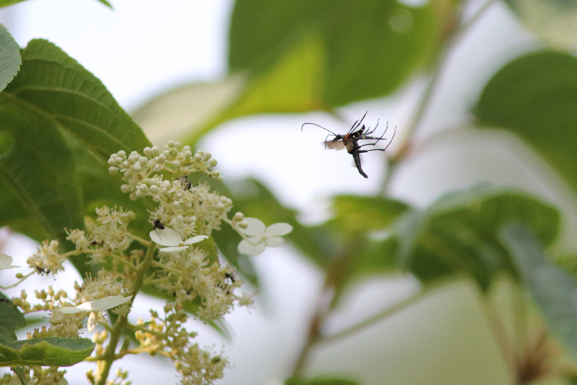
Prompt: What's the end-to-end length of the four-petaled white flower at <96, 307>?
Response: 2.5 cm

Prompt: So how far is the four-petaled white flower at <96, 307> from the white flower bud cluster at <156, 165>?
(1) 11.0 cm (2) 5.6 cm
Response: (2)

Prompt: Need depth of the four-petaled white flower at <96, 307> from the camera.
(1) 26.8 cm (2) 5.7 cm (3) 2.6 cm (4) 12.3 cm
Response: (1)

